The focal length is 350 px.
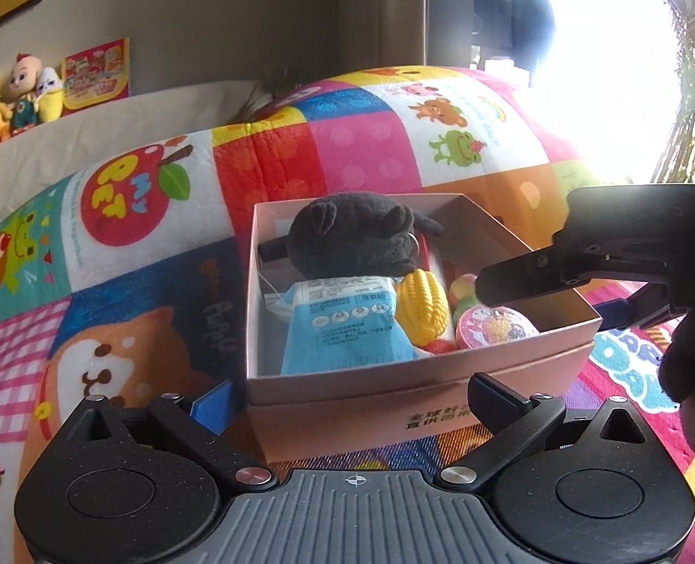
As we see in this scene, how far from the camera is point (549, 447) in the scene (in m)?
0.081

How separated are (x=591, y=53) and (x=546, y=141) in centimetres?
213.4

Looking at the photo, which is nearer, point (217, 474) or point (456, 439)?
point (217, 474)

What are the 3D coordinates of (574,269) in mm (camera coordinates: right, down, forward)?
(86, -5, 112)

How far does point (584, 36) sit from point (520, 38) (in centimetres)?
88.7

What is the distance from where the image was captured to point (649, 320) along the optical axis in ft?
0.463

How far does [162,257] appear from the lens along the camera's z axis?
31.9cm

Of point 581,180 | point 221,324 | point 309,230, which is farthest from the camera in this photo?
point 581,180

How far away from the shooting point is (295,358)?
0.166m

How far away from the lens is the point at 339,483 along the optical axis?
60 millimetres

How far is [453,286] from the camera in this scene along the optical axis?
251 millimetres

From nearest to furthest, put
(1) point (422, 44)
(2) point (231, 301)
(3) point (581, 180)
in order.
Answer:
1. (2) point (231, 301)
2. (3) point (581, 180)
3. (1) point (422, 44)

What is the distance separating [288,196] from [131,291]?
185 mm

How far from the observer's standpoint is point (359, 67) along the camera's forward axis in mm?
755

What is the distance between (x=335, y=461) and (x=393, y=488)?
12.8 centimetres

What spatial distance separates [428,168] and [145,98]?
2.740 ft

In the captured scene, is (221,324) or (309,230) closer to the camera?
(309,230)

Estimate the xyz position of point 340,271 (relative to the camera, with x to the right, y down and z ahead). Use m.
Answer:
(-0.005, -0.007, 0.234)

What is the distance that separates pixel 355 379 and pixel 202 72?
3.669ft

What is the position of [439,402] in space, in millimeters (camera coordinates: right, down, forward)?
(46, 60, 161)

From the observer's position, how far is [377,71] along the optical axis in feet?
1.724

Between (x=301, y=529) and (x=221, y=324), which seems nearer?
(x=301, y=529)

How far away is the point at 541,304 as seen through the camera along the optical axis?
0.724 feet
